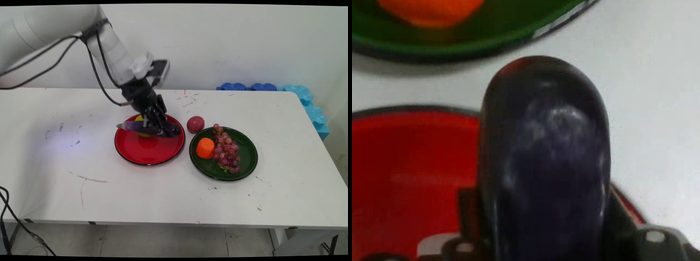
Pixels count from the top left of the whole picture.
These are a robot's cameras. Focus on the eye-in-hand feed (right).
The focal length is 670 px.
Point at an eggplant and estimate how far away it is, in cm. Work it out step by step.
Pixel: (545, 184)
Edge pixels: (479, 191), (609, 191)
Size in pixels = 609 - 479 = 130 px
Actual size ~ 3.3 cm
Depth = focal length * actual size / size in pixels = 670 * 3.3 / 130 = 17.0 cm
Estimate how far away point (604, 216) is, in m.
0.169
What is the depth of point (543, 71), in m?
0.173
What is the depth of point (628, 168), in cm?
31.6
